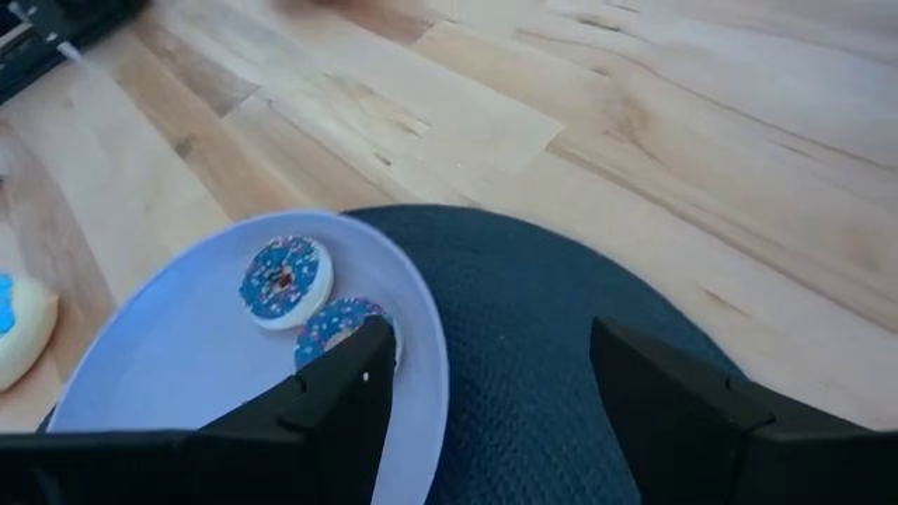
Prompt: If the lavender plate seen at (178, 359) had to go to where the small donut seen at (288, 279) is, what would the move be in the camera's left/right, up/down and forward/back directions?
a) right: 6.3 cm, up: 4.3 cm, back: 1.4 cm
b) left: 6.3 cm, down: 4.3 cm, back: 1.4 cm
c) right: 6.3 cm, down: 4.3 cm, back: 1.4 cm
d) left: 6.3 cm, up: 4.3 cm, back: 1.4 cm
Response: a)

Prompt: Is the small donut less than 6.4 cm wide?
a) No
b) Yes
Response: b)

